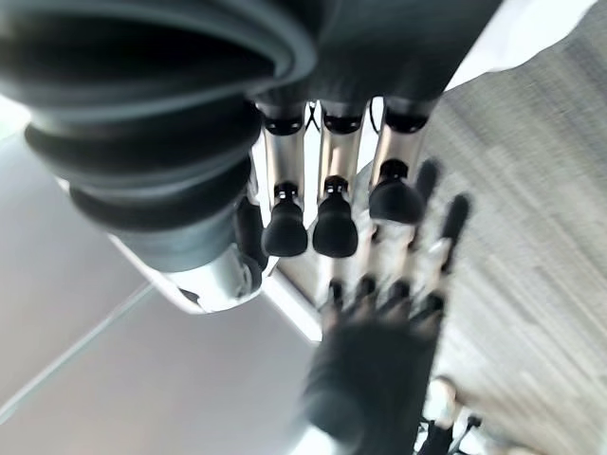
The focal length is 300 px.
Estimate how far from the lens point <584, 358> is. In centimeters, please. approx. 93.1cm
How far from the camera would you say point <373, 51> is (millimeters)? approx. 68mm
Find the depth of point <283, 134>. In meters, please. approx. 0.097m
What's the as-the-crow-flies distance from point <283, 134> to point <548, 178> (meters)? approx. 0.859m
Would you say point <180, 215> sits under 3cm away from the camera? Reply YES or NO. NO
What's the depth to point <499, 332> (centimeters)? approx. 109.8cm
